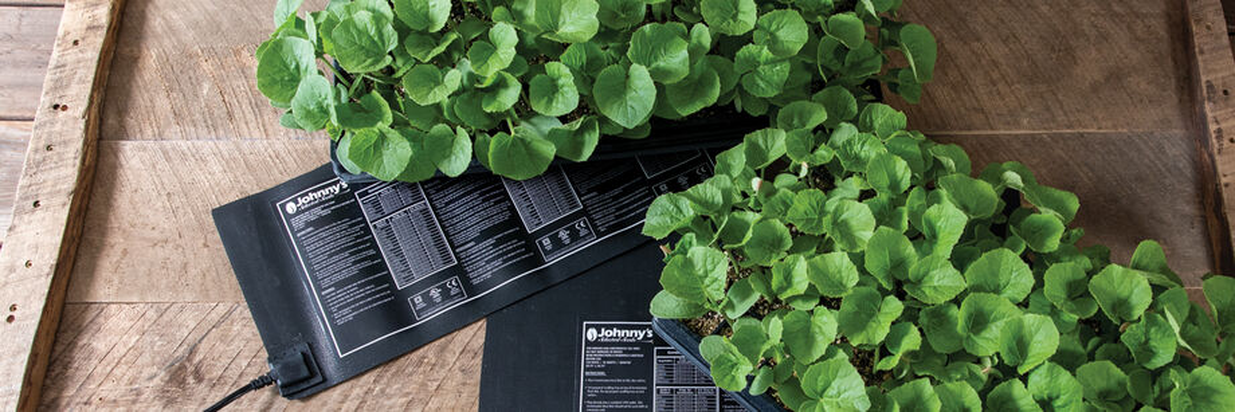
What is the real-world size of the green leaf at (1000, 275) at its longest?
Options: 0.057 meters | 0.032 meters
0.057 meters
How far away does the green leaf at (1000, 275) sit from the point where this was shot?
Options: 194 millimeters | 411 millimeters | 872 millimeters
872 millimeters
